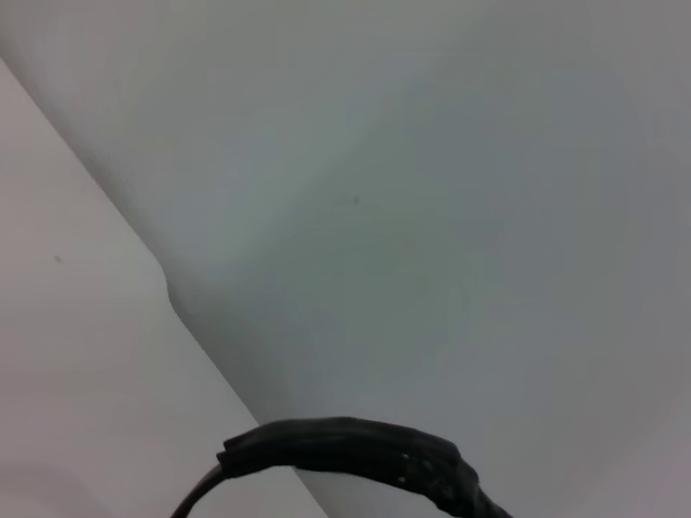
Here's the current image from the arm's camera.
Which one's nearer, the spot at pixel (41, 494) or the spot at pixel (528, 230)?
The spot at pixel (41, 494).

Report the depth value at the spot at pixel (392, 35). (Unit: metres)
0.466 metres.

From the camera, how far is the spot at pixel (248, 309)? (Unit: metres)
0.508 metres.

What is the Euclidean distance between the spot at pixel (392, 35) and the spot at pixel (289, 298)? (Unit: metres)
0.205 metres.

